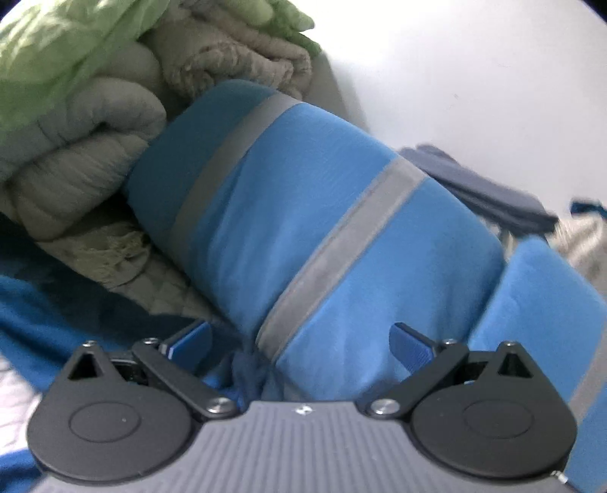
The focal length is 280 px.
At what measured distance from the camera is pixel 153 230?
1.326ft

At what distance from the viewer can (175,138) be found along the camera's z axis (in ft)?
1.297

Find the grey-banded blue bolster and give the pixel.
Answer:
(303, 212)

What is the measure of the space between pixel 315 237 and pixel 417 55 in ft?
2.027

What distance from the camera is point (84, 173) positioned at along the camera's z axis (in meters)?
0.328

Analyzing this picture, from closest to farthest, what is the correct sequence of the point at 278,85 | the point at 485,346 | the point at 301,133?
1. the point at 485,346
2. the point at 301,133
3. the point at 278,85

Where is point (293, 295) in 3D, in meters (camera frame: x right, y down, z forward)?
(-0.011, 0.042, 0.321)

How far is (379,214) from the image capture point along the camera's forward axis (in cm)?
30.8

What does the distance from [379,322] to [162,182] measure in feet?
1.207

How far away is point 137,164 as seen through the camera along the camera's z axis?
404mm

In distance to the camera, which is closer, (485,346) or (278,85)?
(485,346)

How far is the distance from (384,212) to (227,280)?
0.213 m

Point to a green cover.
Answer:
(57, 49)

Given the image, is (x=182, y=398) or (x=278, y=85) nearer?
(x=182, y=398)

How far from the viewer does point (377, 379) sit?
0.920 feet

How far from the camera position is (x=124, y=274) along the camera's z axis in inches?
14.05

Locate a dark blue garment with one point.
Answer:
[49,307]

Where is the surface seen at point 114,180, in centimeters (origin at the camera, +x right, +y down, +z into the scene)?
(-31.3, -13.0, 37.9)

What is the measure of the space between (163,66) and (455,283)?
0.595 meters

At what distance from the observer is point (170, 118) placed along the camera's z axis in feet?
1.396
